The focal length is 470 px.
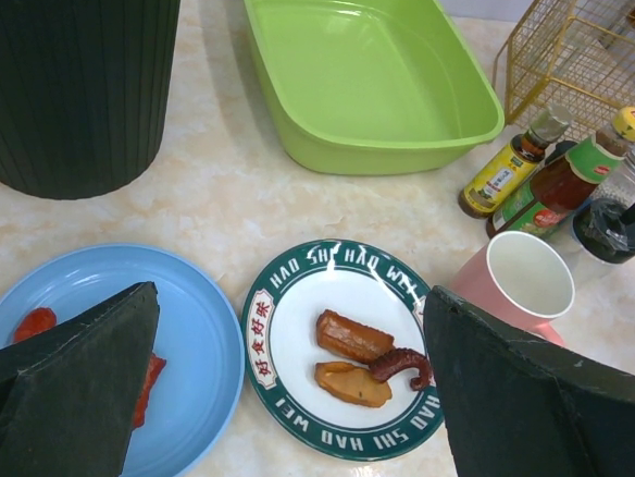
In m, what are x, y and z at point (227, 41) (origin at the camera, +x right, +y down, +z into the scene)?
(-0.120, -0.260, 0.614)

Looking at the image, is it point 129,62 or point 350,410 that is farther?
point 350,410

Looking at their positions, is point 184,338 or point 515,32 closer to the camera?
point 184,338

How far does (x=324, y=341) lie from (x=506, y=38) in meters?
0.670

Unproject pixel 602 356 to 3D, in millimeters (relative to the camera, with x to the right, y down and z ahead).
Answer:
(301, 125, 514)

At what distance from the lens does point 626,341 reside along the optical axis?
535mm

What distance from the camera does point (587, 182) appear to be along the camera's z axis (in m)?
0.455

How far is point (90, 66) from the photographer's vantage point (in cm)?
31.0

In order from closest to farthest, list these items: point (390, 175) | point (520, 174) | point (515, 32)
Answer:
point (520, 174) → point (390, 175) → point (515, 32)

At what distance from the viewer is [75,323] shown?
0.343 feet

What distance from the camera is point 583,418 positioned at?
0.233 ft

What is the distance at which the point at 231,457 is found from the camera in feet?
1.174

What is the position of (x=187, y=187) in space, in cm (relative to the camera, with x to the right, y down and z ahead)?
(-13.4, -5.2, 47.5)

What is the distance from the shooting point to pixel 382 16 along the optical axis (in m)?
0.715

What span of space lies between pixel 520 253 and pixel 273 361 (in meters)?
0.241

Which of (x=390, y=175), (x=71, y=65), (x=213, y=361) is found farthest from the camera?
(x=390, y=175)

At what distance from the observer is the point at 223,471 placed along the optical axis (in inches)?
13.84

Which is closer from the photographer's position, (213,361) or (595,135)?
(213,361)

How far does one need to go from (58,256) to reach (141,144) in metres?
0.125

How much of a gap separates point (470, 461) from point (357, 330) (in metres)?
0.305

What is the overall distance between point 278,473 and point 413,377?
145 mm

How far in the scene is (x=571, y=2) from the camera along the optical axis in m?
0.598
